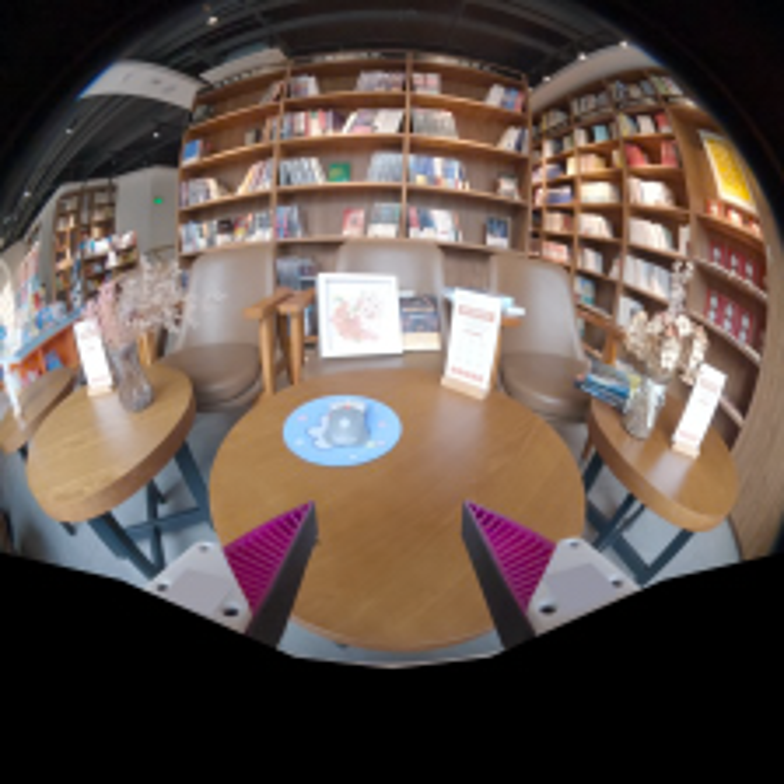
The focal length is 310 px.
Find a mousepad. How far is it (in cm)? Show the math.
Position in the image: (386, 428)
Edge pixels: (285, 430), (400, 430)
Apparent span = 400 - 285 = 115 px
Actual span: about 20.0 cm
Distance = focal length * actual span / apparent span = 310 * 20.0 / 115 = 53.9 cm
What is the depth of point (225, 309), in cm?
113.0
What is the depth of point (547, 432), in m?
0.54
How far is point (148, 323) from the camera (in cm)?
43.9
